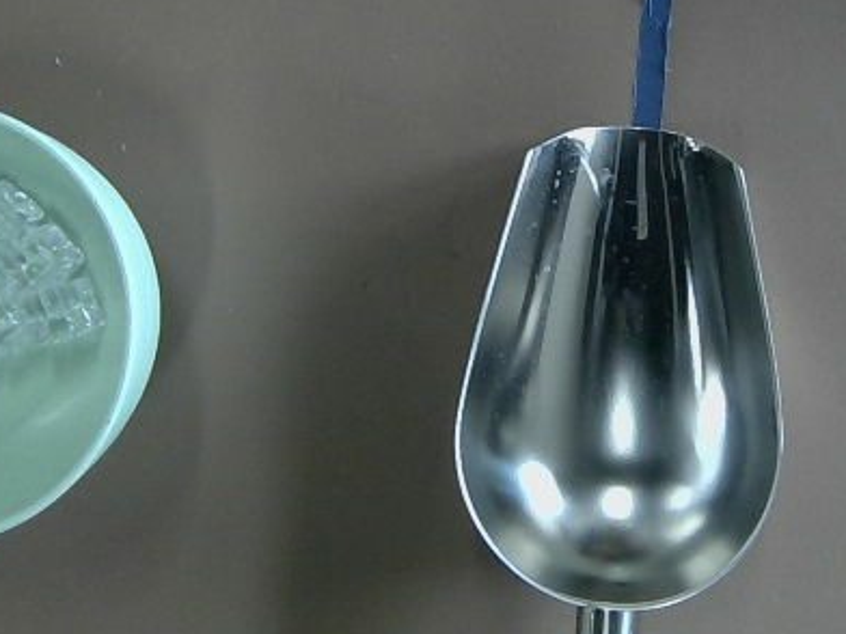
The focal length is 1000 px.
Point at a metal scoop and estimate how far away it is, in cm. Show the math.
Location: (616, 423)
Edge pixels: (458, 416), (778, 416)
Size in pixels = 778 − 458 = 320 px
Physical size ≈ 9.9 cm
Distance = focal length × physical size ÷ size in pixels = 1000 × 9.9 ÷ 320 = 30.9 cm
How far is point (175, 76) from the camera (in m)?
0.359
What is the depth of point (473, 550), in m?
0.345
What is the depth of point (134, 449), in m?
0.357
